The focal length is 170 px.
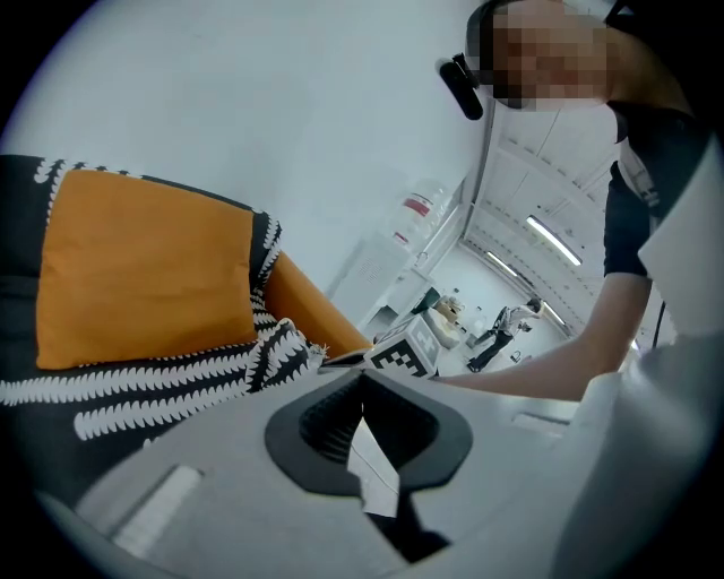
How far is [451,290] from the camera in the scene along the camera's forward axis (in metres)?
4.92

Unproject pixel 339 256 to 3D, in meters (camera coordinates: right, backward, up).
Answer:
(-0.142, -1.121, 0.199)

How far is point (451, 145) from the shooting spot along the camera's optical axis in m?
1.22

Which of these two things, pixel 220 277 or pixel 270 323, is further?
pixel 270 323

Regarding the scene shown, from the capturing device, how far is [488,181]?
2.50 metres

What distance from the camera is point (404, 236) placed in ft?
3.50

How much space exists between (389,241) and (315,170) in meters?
0.59

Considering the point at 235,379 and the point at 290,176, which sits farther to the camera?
the point at 290,176

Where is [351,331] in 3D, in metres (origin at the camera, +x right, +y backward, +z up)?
(-0.029, -0.479, -0.134)

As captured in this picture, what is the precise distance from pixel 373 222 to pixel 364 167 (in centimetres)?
39.9

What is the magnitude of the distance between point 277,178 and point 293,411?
746 millimetres

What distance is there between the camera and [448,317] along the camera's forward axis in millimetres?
3709

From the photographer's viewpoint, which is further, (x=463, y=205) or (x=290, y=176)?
(x=463, y=205)

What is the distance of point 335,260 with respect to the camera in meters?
1.11

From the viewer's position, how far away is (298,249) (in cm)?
84.2

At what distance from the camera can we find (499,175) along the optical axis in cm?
217.6

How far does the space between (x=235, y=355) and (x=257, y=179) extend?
587 mm
